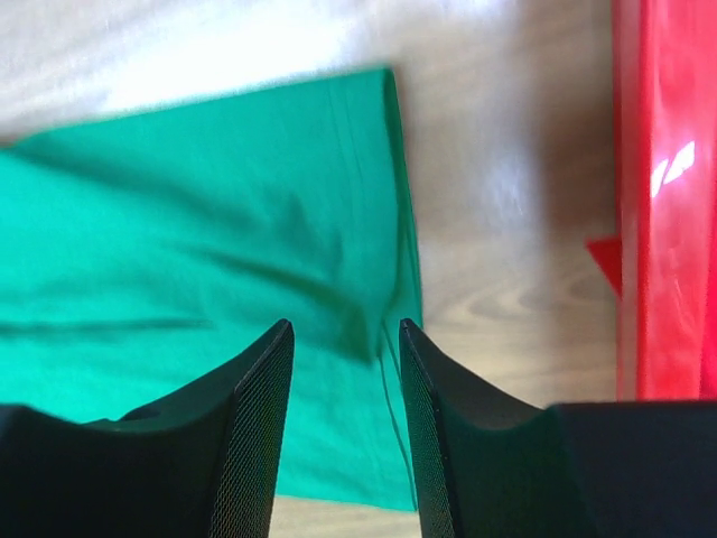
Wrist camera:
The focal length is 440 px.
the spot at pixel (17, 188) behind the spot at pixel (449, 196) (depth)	31 millimeters
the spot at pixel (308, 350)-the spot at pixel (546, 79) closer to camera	the spot at pixel (546, 79)
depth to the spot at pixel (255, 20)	155 millimeters
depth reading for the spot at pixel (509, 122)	157 millimeters
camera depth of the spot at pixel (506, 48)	147 millimeters
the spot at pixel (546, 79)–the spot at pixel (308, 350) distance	153 millimeters
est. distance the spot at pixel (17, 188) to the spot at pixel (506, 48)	221 millimeters
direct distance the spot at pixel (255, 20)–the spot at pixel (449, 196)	95 millimeters
